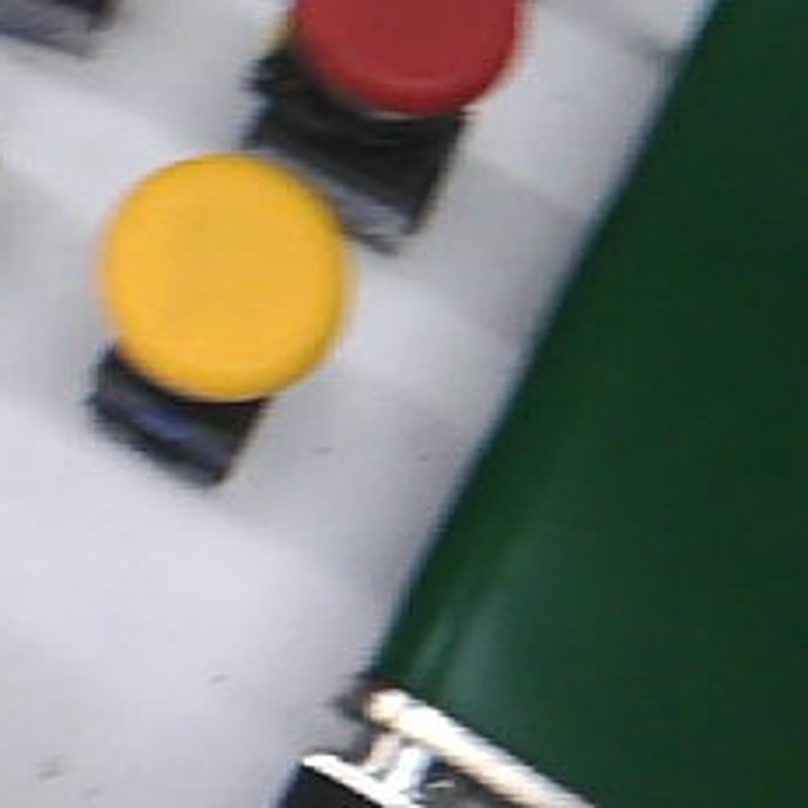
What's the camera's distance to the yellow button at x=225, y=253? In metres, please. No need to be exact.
Around 0.25 m

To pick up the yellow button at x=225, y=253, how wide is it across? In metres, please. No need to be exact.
Around 0.04 m

